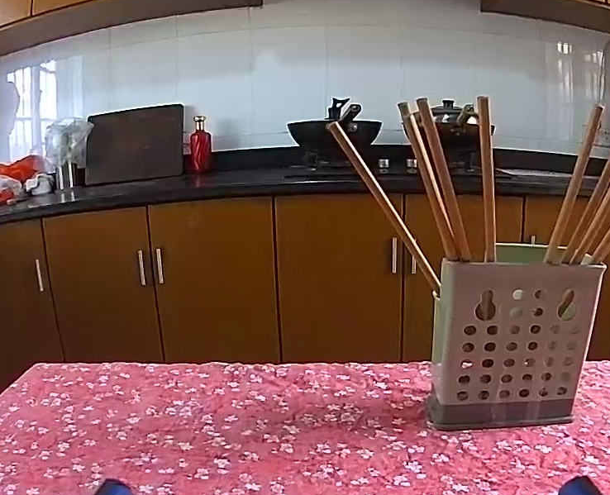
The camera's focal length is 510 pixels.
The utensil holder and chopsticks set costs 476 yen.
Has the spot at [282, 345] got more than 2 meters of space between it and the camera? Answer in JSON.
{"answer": false}

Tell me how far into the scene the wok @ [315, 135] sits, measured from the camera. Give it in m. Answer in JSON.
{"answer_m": 1.62}

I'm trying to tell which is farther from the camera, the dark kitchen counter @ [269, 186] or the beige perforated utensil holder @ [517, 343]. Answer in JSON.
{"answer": "dark kitchen counter"}

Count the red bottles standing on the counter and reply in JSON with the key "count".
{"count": 1}

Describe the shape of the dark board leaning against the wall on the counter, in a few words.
Roughly rectangular

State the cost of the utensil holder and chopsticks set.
476 yen

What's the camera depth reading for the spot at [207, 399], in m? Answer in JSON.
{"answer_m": 0.44}

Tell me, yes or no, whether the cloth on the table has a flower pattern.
Yes, it does

